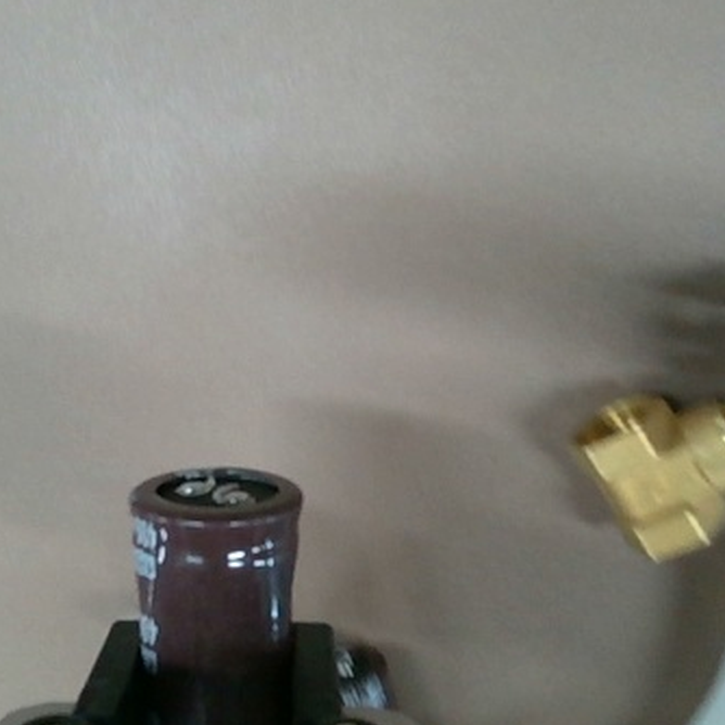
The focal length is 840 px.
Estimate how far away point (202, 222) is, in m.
0.232
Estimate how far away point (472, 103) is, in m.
0.213
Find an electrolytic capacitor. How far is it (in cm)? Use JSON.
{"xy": [218, 637], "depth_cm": 14.0}
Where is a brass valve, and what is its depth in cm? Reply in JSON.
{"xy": [697, 469], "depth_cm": 19.8}
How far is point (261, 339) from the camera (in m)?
0.236
